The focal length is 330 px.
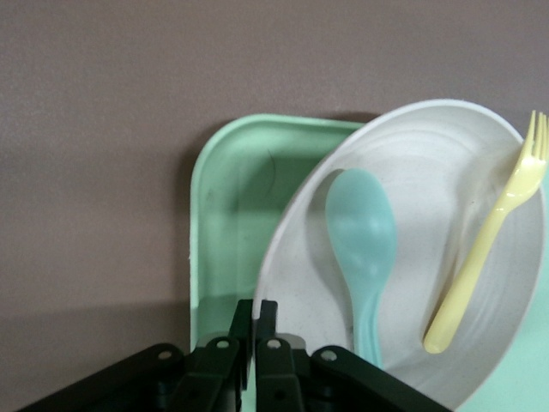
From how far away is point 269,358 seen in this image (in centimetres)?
10.9

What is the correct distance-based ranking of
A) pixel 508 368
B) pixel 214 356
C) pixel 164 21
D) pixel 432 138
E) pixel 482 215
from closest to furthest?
pixel 214 356, pixel 164 21, pixel 432 138, pixel 482 215, pixel 508 368

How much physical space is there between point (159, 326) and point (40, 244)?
0.198ft

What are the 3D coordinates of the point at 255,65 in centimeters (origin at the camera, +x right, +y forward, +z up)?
(-1.0, 15.2, 6.6)

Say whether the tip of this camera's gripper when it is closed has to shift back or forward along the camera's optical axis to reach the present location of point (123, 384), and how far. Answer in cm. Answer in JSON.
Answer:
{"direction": "back", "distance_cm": 6.9}

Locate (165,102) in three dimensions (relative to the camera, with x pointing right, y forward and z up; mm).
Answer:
(-47, 140, 45)

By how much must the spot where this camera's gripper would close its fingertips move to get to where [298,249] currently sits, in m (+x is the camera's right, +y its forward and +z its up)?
(0.021, 0.001, 0.043)

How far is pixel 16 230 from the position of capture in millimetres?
127

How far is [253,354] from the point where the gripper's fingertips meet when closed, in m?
0.026

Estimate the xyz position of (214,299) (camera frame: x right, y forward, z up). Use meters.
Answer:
(-0.030, 0.160, -0.043)

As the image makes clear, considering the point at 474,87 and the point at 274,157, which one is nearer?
the point at 274,157

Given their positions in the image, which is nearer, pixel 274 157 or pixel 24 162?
pixel 24 162

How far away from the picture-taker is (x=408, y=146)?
178mm

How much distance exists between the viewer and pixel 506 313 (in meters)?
0.214

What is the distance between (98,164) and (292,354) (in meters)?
0.105

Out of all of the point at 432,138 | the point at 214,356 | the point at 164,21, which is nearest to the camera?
the point at 214,356

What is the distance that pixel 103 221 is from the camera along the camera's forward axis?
0.138 metres

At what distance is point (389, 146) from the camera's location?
17.4cm

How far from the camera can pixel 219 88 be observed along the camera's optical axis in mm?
147

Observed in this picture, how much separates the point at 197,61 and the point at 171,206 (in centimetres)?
6.4

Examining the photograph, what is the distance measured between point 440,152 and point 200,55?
0.136m

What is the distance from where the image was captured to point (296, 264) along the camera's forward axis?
16.6 centimetres

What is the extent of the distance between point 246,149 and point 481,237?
0.151 metres

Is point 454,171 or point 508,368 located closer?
point 454,171

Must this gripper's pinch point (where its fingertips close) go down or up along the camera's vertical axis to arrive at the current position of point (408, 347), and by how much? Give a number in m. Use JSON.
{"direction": "down", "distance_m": 0.025}

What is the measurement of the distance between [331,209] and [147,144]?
0.089 meters

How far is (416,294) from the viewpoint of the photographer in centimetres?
20.5
